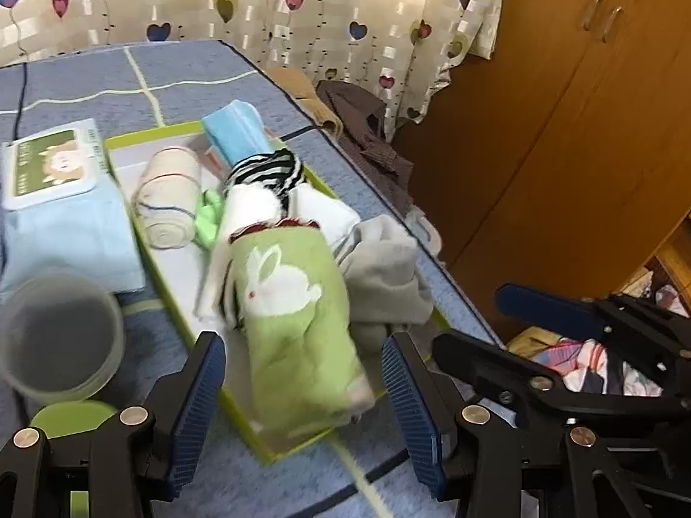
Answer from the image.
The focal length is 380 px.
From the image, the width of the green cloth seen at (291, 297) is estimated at 5.3 centimeters.
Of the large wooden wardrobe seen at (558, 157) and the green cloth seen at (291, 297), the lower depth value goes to the green cloth.
